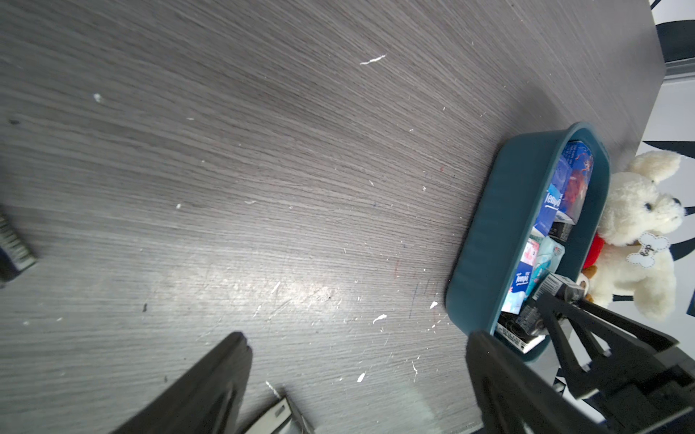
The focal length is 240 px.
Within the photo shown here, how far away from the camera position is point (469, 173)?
261 mm

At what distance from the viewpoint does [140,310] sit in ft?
0.46

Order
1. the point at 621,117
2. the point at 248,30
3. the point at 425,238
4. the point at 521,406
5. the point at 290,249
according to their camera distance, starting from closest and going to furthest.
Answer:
the point at 521,406 < the point at 248,30 < the point at 290,249 < the point at 425,238 < the point at 621,117

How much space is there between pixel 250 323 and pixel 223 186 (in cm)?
9.4

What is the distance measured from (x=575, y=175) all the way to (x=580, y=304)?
127 millimetres

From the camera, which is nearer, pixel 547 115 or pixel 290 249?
pixel 290 249

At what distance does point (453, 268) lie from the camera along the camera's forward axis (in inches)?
11.13

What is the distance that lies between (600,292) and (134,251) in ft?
2.16

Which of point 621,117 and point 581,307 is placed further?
point 621,117

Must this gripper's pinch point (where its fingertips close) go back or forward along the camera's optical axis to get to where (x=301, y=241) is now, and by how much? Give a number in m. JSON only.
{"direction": "forward", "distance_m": 0.086}

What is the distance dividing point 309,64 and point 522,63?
0.821 ft

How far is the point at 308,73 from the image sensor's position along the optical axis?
6.28 inches

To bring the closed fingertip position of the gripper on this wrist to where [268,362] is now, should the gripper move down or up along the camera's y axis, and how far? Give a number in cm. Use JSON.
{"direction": "down", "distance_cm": 6.1}

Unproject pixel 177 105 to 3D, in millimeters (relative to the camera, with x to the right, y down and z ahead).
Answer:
(-94, -52, 130)

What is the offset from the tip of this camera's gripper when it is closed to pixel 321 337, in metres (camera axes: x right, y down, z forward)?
(-0.027, 0.053, 0.114)

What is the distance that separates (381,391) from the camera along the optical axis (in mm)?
263

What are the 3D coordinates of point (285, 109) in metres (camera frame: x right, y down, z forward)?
(-0.044, -0.060, 0.157)

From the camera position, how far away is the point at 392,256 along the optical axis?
0.755ft

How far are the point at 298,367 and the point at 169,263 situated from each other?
129 millimetres

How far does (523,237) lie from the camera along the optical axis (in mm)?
216

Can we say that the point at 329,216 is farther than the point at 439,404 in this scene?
No

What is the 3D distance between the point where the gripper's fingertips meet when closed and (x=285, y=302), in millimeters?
104

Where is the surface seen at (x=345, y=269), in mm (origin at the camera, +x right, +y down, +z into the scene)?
(-6, 48, 207)

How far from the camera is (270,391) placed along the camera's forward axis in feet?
0.64

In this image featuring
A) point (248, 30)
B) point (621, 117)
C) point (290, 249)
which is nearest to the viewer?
point (248, 30)

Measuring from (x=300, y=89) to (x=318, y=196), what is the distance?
6.9 centimetres

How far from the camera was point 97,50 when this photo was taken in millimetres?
112
